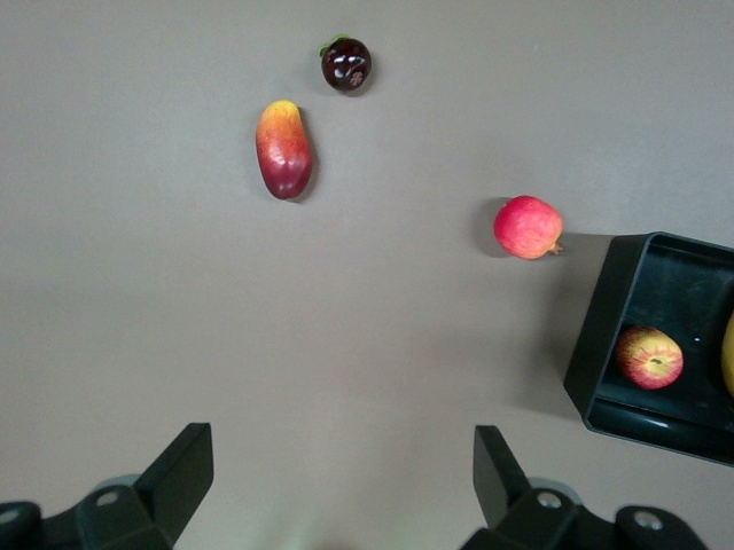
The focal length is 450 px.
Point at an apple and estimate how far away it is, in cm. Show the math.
Position in the image: (650, 356)
Edge pixels: (628, 378), (669, 337)
Span in the image = sqrt((669 - 628)^2 + (378 - 337)^2) = 58 px
Physical span ≈ 6.8 cm
Distance = focal length * physical span / span in the image = 450 * 6.8 / 58 = 52.8 cm
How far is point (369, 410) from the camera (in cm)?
64.8
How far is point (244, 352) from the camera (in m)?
0.65
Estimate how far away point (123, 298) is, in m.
0.65
